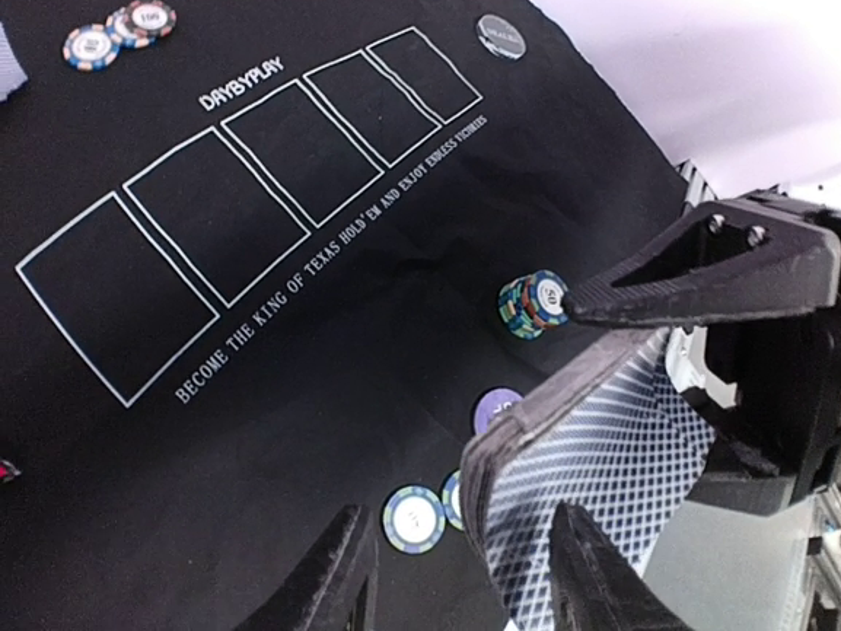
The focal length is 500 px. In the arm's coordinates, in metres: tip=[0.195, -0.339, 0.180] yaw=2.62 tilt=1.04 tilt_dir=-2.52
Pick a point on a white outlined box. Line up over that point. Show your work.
White outlined box: pixel (127, 397)
Spot straight below the gripper: (464, 526)
Offset right in the picture ≈ -0.078 m
Offset up in the picture ≈ 0.042 m
Picture right, in the arm's axes = (cos(yaw), sin(yaw)) = (cos(2.62), sin(2.62)) = (-0.867, 0.498)
Picture up, in the arm's axes = (-sin(yaw), cos(yaw)) = (-0.498, -0.867)
Move = offset right × picture right + offset up × picture up = -0.078 × (-0.867, 0.498) + 0.042 × (-0.498, -0.867) = (0.047, -0.075) m
Target = tip + move = (0.195, -0.339) + (0.047, -0.075) = (0.242, -0.414) m
Length of the move = √(0.047² + (-0.075)²) = 0.089 m
Already lined up (within 0.02 m)? 0.089 ≥ 0.02, so no
